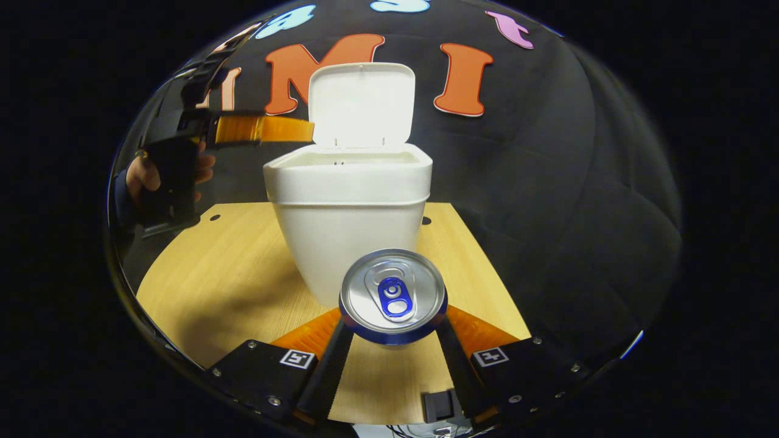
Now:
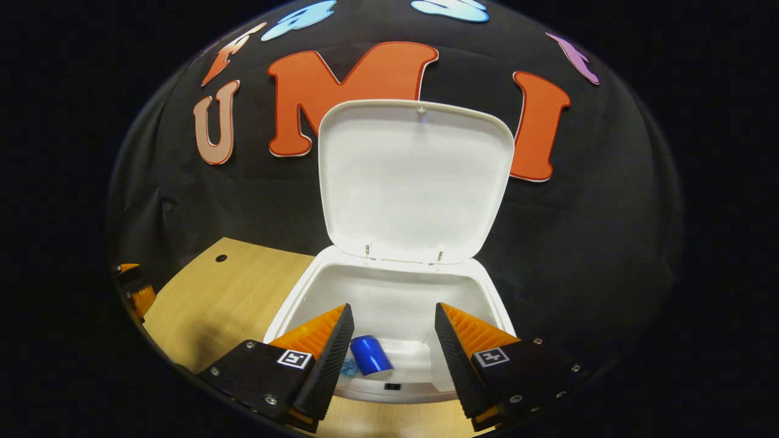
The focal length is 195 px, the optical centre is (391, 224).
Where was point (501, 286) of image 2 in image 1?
[465, 216]
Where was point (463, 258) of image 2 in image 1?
[400, 143]
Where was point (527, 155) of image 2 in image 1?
[457, 97]
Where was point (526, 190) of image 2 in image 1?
[463, 123]
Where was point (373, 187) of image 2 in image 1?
[340, 105]
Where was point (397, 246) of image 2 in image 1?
[355, 139]
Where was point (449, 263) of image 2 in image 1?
[391, 147]
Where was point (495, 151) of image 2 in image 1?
[404, 80]
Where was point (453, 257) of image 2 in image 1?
[392, 143]
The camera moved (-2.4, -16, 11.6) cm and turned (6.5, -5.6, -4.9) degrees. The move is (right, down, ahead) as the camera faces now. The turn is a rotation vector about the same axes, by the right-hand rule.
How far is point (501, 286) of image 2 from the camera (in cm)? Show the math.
Match in image 1: (465, 216)
Lens distortion: too large to triangulate
Depth by eye ≈ 52.4 cm
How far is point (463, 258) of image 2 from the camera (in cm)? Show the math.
Match in image 1: (400, 143)
Lens distortion: too large to triangulate
Depth by eye ≈ 20.3 cm
